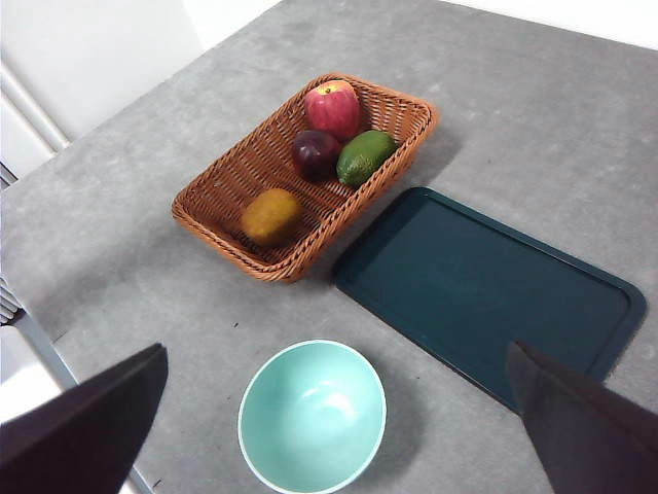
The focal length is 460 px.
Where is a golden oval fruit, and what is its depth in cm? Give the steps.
Location: (271, 215)
Opposite edges: (255, 243), (285, 191)
Apparent span = √((285 - 255)² + (243 - 191)²) = 60 px
Real span ≈ 6.8 cm
Distance = focal length × real span / apparent span = 460 × 6.8 / 60 = 52.1 cm
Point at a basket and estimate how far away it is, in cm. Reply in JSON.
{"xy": [221, 200], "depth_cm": 57.4}
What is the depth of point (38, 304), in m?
0.569
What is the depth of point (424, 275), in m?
0.480
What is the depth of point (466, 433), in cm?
38.7
